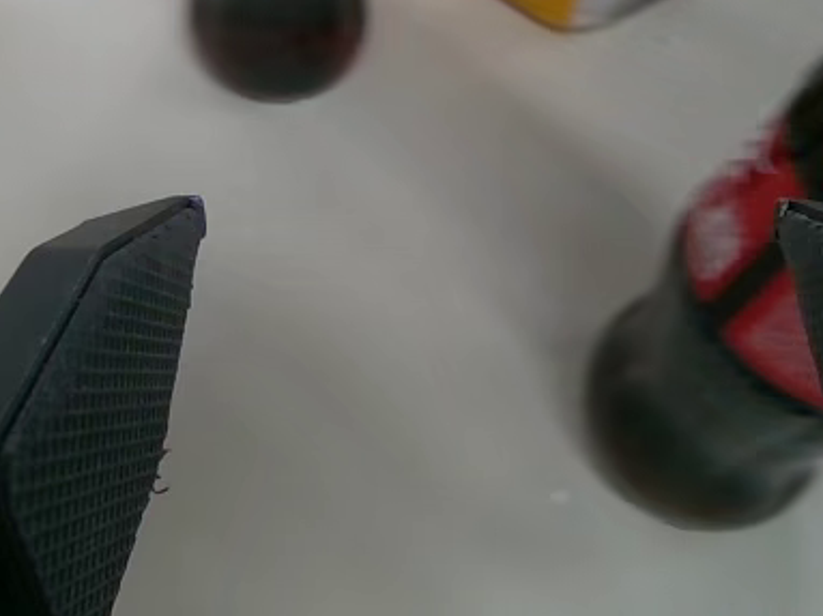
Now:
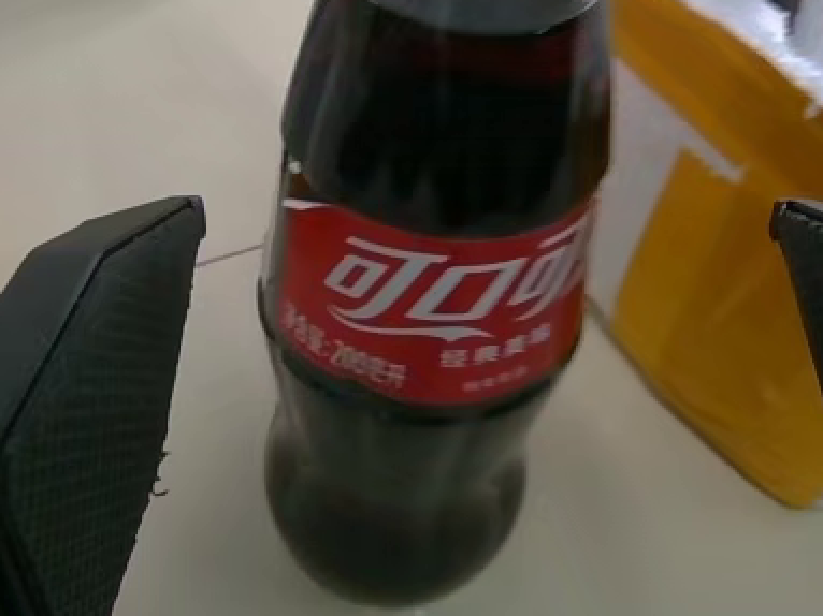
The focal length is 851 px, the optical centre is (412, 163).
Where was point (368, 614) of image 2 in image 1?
[273, 106]
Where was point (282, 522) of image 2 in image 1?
[205, 57]
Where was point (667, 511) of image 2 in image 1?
[473, 39]
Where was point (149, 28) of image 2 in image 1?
out of view
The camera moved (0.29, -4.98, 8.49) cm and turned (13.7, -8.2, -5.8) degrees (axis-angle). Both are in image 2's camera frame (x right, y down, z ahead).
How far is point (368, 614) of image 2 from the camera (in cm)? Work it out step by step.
Match in image 1: (273, 106)
Lens distortion: small
With the camera's turn undone = (273, 106) rotated by (-13.7, 8.2, 5.8) degrees = (392, 303)
Shift in y = 303 - 614 = -311 px
Pixels from centre = 303 - 163 = 140 px
Depth = (focal length × move down - pixels from centre × move ahead) / shift = (851 × (-4.98) - 140 × 8.49) / (-311) = (-4237.98 - 1188.6) / (-311) = -5426.58 / (-311) = 17.4 cm
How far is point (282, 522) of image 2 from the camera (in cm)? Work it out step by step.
Match in image 1: (205, 57)
Lens distortion: small
With the camera's turn undone = (205, 57) rotated by (-13.7, 8.2, 5.8) degrees = (332, 248)
Shift in y = 248 - 522 = -274 px
Pixels from centre = 248 - 163 = 85 px
Depth = (focal length × move down - pixels from centre × move ahead) / shift = (851 × (-4.98) - 85 × 8.49) / (-274) = (-4237.98 - 721.65) / (-274) = -4959.63 / (-274) = 18.1 cm
